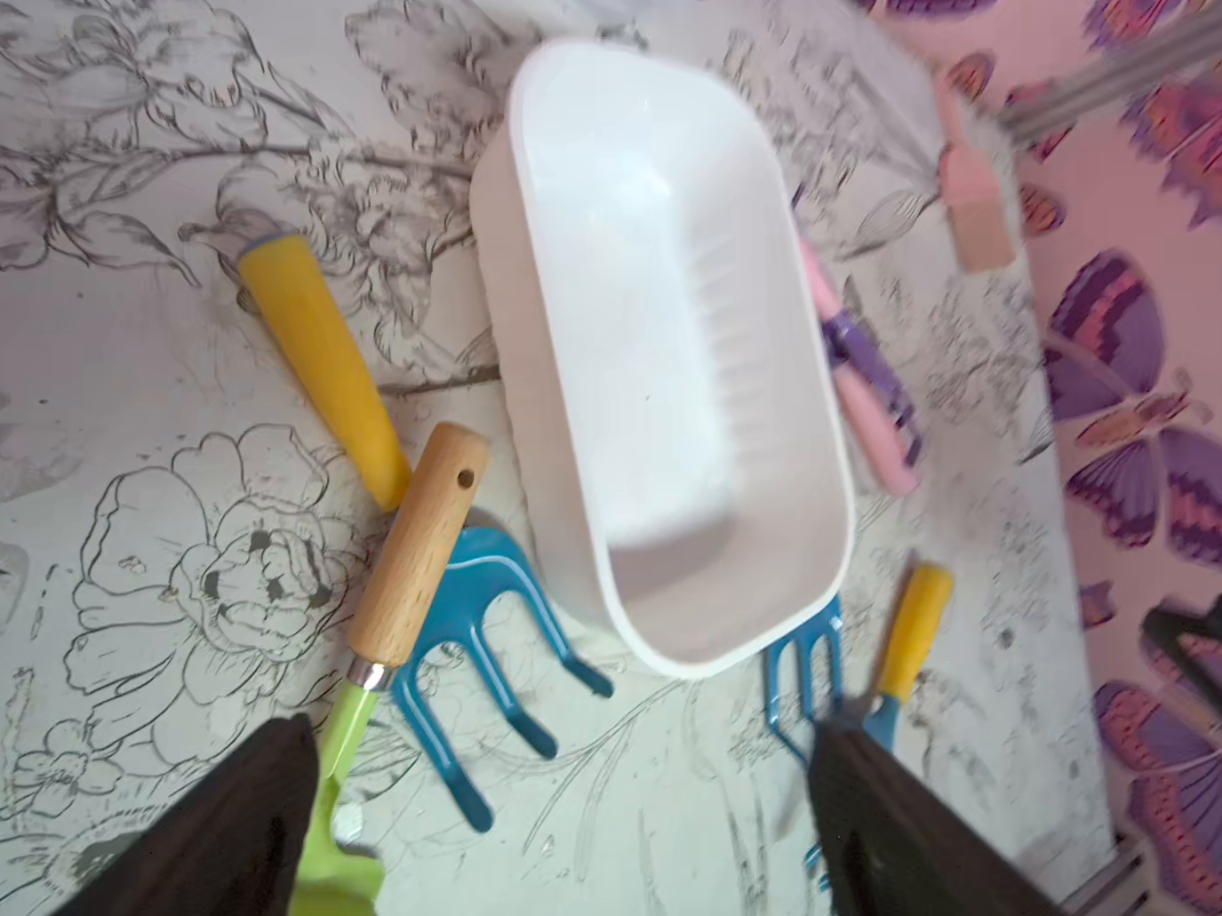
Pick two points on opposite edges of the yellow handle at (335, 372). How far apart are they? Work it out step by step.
Actual size ≈ 2.2 cm
Edge pixels: (304, 388), (362, 359)
Apparent size = √((362 - 304)² + (388 - 359)²) = 65 px
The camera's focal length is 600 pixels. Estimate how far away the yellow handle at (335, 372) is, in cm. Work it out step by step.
Depth = focal length × actual size / apparent size = 600 × 2.2 / 65 = 20.3 cm
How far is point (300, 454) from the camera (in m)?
0.23
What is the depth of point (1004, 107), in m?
0.67
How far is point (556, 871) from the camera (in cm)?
25.5
